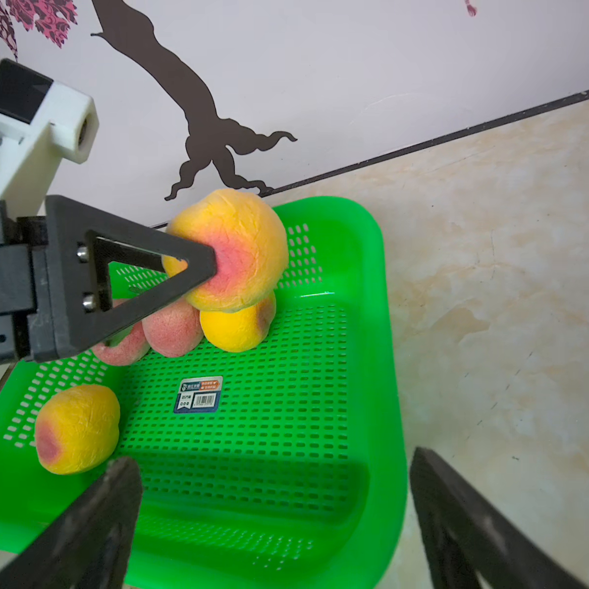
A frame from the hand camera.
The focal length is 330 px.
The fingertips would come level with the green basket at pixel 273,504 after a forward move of 10.2cm.
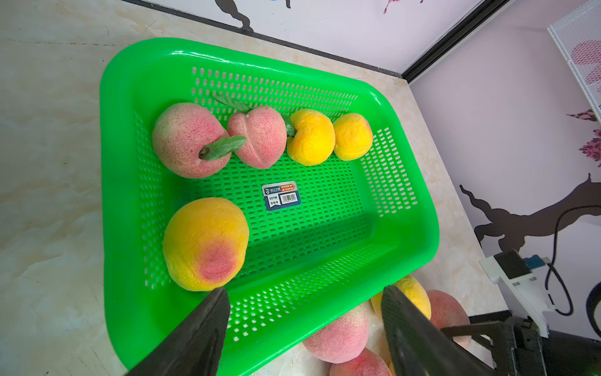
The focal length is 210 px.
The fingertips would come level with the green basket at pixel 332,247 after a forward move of 17.7cm.
